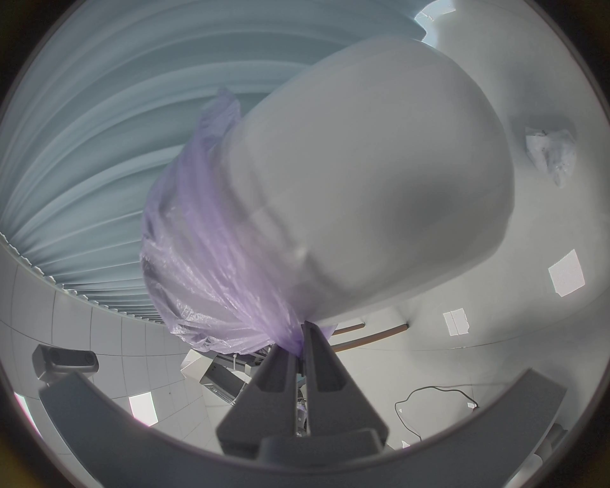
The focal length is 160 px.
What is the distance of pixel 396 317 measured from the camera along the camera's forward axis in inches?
24.88

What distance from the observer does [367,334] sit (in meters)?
0.876

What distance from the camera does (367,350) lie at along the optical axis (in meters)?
0.870

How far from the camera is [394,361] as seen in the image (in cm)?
63.6

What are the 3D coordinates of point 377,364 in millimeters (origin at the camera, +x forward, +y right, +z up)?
(767, 423, -685)

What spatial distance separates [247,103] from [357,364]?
4.961ft

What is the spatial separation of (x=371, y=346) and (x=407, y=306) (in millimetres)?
435

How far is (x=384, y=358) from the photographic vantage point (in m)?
0.711

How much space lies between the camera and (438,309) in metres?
0.421

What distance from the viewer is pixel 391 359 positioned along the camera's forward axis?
658 millimetres

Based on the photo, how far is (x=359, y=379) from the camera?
964 millimetres

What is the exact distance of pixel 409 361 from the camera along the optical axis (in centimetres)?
54.2

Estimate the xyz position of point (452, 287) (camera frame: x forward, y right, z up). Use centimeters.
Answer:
(37.3, 43.6, -12.4)
